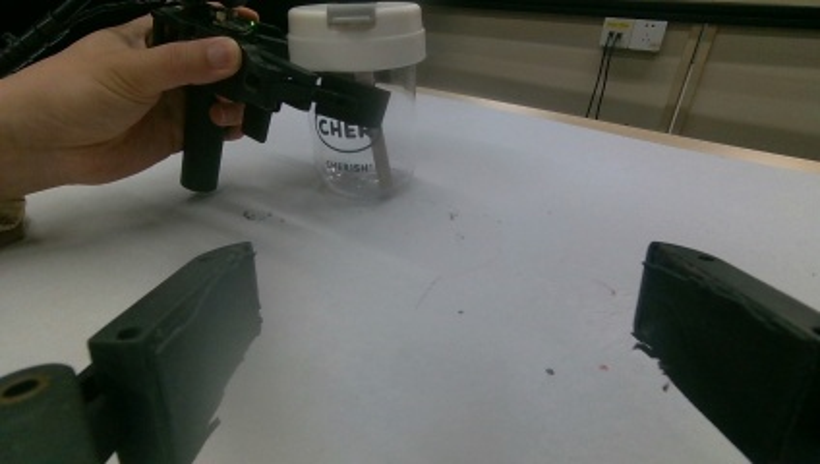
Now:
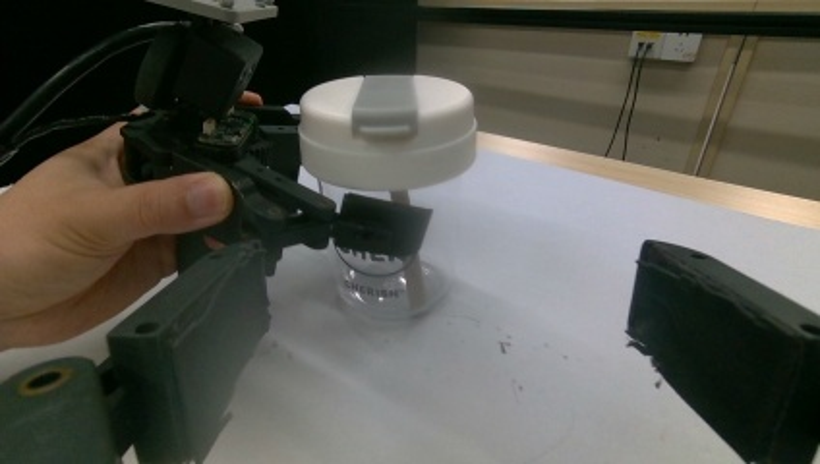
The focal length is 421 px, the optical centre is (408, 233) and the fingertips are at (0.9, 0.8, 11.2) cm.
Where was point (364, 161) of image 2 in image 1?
[336, 47]
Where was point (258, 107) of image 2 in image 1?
[259, 24]
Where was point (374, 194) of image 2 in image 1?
[344, 77]
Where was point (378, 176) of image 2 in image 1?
[346, 59]
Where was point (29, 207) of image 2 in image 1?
[83, 58]
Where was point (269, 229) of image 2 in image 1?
[268, 77]
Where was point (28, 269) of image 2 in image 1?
[82, 102]
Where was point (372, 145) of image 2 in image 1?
[342, 34]
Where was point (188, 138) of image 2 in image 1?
[205, 21]
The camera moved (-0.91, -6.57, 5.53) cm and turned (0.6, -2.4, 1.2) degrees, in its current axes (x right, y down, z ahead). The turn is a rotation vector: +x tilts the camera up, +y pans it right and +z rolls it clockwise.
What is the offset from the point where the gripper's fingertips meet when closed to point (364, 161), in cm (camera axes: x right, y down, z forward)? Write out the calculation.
Same point in image 1: (336, 47)
Lens distortion: small
Corrected for the turn = (336, 47) rotated by (-0.6, 2.4, -1.2) degrees = (351, 55)
Shift in y = 55 − 161 = -106 px
Pixels from centre = 55 − 233 = -178 px
Depth = (focal length × move down − pixels from centre × move ahead) / shift = (421 × (-6.57) − (-178) × 5.53) / (-106) = (-2765.97 − (-984.34)) / (-106) = -1781.63 / (-106) = 16.8 cm
Right of the camera = (x − centre x) × depth / focal length = (364 − 408) × 16.8 / 421 = -1.8 cm
Down from the camera = (y − centre y) × depth / focal length = (161 − 233) × 16.8 / 421 = -2.9 cm
Offset = (right, down, depth) − fingertips = (-1.8, -2.9, 16.8) − (0.9, 0.8, 11.2) = (-2.7, -3.7, 5.6) cm
Would the fingertips close on that exact spot? no
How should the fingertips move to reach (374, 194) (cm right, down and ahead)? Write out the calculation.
Same point in image 1: (344, 77)
Lens distortion: small
Corrected for the turn = (344, 77) rotated by (-0.6, 2.4, -1.2) degrees = (359, 84)
Shift in y = 84 − 194 = -110 px
Pixels from centre = 84 − 233 = -149 px
Depth = (focal length × move down − pixels from centre × move ahead) / shift = (421 × (-6.57) − (-149) × 5.53) / (-110) = (-2765.97 − (-823.97)) / (-110) = -1942 / (-110) = 17.7 cm
Right of the camera = (x − centre x) × depth / focal length = (374 − 408) × 17.7 / 421 = -1.4 cm
Down from the camera = (y − centre y) × depth / focal length = (194 − 233) × 17.7 / 421 = -1.6 cm
Offset = (right, down, depth) − fingertips = (-1.4, -1.6, 17.7) − (0.9, 0.8, 11.2) = (-2.3, -2.4, 6.5) cm
Would the fingertips close on that exact spot? no
